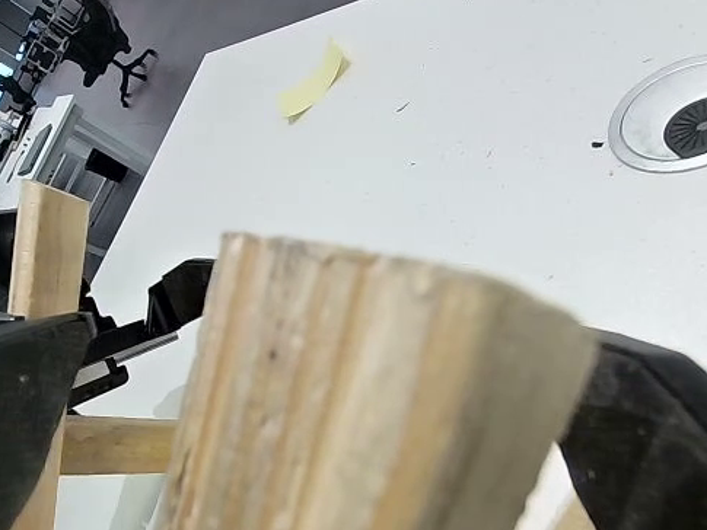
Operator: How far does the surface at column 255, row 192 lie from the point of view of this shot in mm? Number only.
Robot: 459
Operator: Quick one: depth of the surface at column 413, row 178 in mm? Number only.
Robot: 325
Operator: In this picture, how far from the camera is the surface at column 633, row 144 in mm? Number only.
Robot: 240
